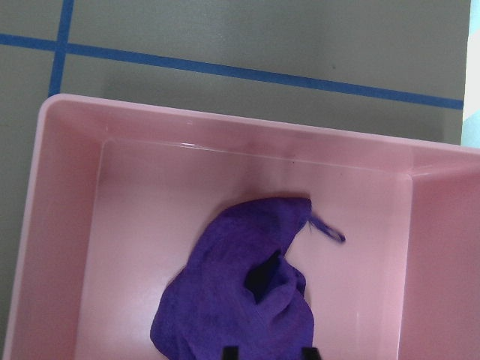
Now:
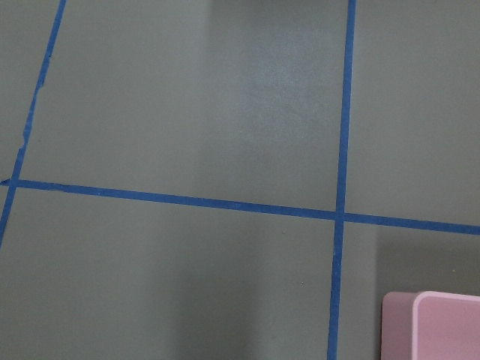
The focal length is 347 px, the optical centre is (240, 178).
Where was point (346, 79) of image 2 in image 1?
out of view
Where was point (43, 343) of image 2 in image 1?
out of view
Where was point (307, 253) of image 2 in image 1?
[17, 90]
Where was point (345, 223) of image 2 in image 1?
[67, 55]
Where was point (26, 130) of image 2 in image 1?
out of view
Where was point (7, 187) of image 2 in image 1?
out of view
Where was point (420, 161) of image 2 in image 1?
out of view
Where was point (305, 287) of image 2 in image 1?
[11, 129]
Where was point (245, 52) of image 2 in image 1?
out of view
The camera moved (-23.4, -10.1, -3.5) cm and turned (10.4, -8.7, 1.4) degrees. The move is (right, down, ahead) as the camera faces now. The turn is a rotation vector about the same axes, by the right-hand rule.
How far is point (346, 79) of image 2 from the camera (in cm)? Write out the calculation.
Same point in image 1: out of view, so can't triangulate
Estimated depth ≈ 43.9 cm
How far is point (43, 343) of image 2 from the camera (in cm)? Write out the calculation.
Same point in image 1: out of view, so can't triangulate
Estimated depth ≈ 39.0 cm
